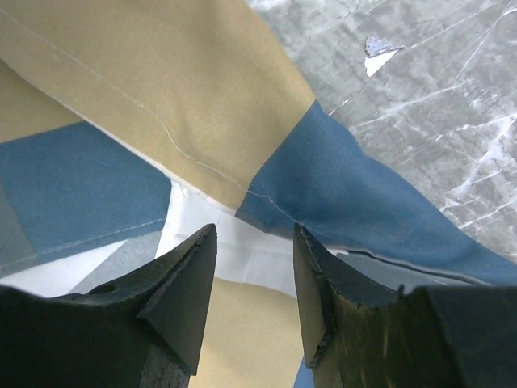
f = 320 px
Guess how far the pillowcase at 162,106 is from the lens. Round it.
About 0.16 m.

side-to-side offset of the pillowcase at 162,106 from fingertips
Round it.
0.05 m to the left, approximately.

